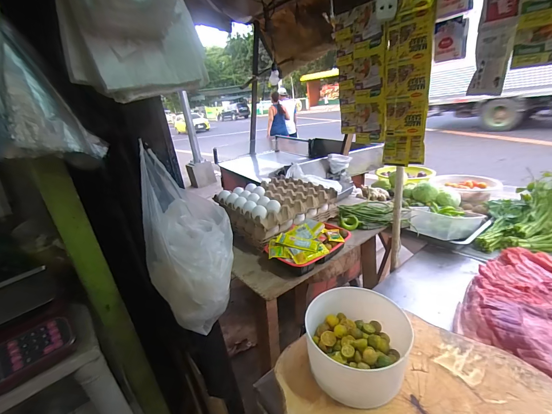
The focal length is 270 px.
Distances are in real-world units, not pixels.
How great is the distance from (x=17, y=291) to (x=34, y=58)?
24.85 inches

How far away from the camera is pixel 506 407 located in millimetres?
405

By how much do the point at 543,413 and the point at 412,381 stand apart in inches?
6.66

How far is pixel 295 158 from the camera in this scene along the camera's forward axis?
2.255m

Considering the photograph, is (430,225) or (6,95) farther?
(430,225)

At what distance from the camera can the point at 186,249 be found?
614 mm

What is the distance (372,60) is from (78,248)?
0.915 metres

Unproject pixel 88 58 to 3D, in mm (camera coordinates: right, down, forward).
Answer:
(-367, -291, 537)

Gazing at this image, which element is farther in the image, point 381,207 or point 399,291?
point 381,207

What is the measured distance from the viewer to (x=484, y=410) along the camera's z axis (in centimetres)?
40.4

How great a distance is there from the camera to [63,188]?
70.0cm

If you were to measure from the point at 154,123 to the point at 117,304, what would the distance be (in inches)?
21.44

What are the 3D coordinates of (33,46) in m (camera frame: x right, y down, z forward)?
(-0.527, -0.348, 0.597)

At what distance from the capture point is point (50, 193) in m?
0.689

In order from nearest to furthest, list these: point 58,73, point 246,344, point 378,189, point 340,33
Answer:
1. point 58,73
2. point 340,33
3. point 378,189
4. point 246,344

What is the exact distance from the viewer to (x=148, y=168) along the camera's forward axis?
67.2 centimetres

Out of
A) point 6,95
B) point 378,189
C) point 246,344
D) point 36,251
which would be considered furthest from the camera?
point 246,344

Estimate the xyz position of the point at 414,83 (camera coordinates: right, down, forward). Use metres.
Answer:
(0.312, -0.279, 0.619)

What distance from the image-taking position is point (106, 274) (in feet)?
2.592

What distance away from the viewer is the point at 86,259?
2.470 feet

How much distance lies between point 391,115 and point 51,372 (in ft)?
3.238

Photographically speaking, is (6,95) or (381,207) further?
(381,207)

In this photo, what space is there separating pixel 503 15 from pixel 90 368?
1129 mm
